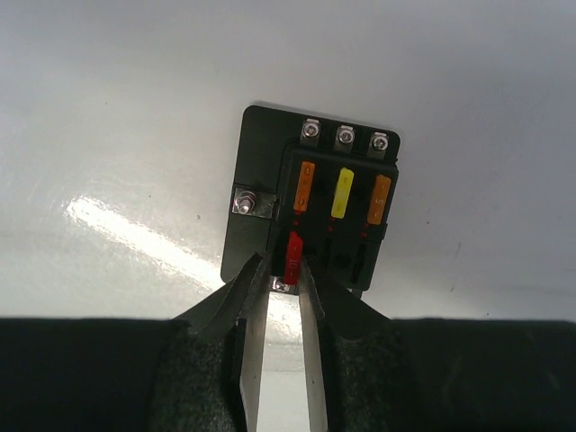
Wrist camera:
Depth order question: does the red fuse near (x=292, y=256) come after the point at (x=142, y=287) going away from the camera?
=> nope
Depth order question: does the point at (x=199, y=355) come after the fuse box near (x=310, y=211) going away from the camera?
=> nope
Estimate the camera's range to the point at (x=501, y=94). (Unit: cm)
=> 15.5 cm
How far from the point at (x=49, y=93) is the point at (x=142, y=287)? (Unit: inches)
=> 4.0 in
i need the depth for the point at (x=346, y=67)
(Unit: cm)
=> 15.3 cm
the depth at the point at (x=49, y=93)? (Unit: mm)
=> 159 mm
